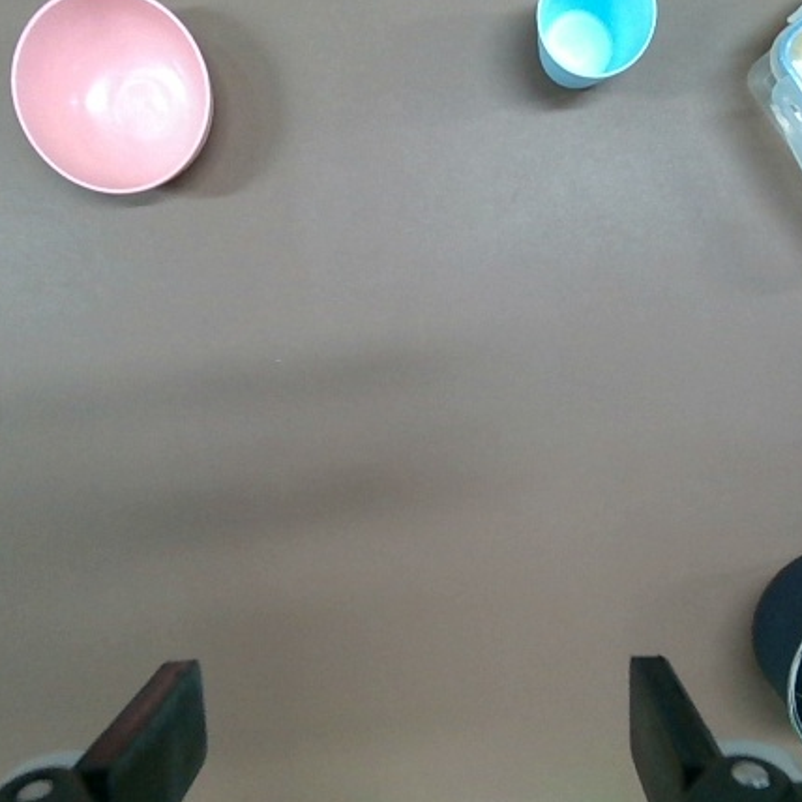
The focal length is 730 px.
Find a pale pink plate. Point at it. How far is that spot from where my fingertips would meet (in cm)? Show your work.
Where the fingertips would meet: pixel (419, 668), depth ≈ 16.4 cm
Pale pink plate: pixel (111, 74), depth ≈ 52.9 cm
Forward = object depth − fingertip depth = 52.9 − 16.4 = 36.5 cm
Right of the fingertips ≈ -25.1 cm
Down from the fingertips ≈ -30.3 cm
Distance = √(forward² + right² + down²) = √(36.5² + (-25.1)² + (-30.3)²) = 53.7 cm
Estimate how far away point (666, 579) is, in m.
0.626
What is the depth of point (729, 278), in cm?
57.5
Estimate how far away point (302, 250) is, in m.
0.568
